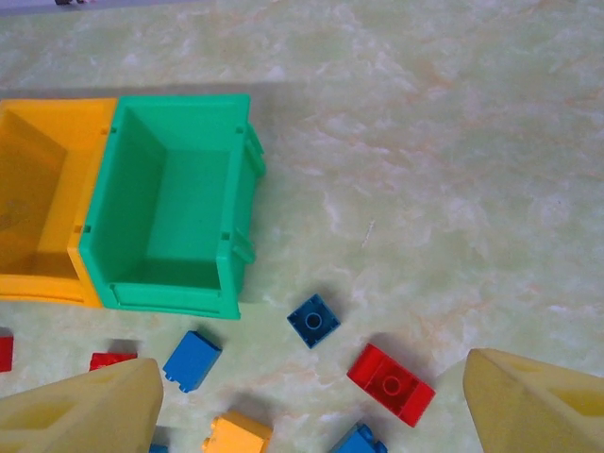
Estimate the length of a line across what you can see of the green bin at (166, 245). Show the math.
Actual size ≈ 18.1 cm
Edges: (160, 310), (185, 97)
Size in pixels = √((185 - 160)² + (310 - 97)²) = 214 px
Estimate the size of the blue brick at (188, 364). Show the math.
Actual size ≈ 4.0 cm
Edges: (177, 382), (205, 340)
Size in pixels = √((205 - 177)² + (382 - 340)²) = 50 px
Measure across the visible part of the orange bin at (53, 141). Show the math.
Actual size ≈ 18.2 cm
Edges: (58, 100), (58, 302)
Size in pixels = 302 - 100 = 202 px
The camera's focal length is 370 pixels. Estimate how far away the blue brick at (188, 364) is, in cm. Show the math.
Distance = focal length · actual size / size in pixels = 370 · 4.0 / 50 = 29.6 cm
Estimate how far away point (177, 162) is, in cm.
38.2
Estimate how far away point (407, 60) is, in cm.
38.8
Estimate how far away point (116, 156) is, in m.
0.306
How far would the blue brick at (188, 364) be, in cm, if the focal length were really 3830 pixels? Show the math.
Distance = focal length · actual size / size in pixels = 3830 · 4.0 / 50 = 306.4 cm
